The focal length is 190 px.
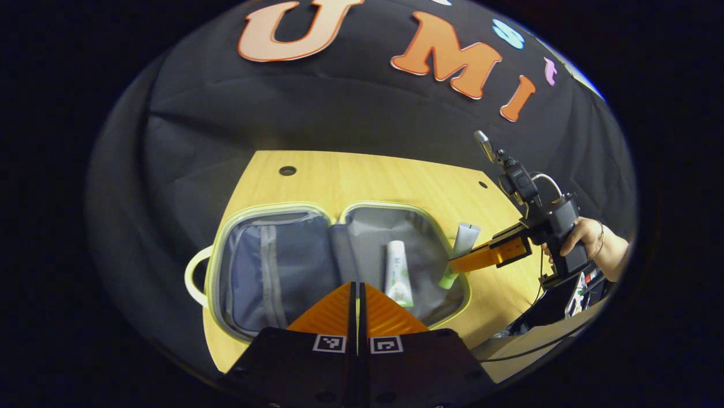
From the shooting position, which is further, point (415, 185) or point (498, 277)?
point (415, 185)

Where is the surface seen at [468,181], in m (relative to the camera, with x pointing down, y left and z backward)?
(-0.129, -0.524, -0.794)

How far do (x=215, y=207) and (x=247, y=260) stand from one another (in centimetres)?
53.7

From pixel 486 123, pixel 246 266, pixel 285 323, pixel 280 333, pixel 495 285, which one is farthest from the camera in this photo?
pixel 486 123

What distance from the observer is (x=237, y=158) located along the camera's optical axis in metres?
0.577

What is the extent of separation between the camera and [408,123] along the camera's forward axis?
59.6 cm

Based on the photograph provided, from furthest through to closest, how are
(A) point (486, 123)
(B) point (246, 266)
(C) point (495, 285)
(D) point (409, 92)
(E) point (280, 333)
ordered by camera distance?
1. (A) point (486, 123)
2. (D) point (409, 92)
3. (C) point (495, 285)
4. (B) point (246, 266)
5. (E) point (280, 333)

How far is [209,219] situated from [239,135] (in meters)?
0.439

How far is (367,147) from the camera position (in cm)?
67.9

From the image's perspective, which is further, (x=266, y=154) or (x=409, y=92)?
(x=266, y=154)

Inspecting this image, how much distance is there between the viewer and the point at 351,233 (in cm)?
42.1

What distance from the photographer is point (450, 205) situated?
2.004 feet

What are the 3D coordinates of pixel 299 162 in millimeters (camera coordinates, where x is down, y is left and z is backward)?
(-176, 229, -636)

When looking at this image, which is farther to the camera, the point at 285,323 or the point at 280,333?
the point at 285,323

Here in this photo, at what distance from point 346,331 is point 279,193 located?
0.492m

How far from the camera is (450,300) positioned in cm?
29.8

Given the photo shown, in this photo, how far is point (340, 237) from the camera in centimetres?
33.2

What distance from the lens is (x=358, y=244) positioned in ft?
1.321

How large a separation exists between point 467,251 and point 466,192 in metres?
0.546

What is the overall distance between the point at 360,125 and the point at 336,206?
33.1 cm

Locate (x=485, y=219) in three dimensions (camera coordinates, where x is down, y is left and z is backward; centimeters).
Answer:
(6.4, -47.4, -59.3)

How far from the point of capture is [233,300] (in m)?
0.213

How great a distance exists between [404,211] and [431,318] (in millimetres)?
288
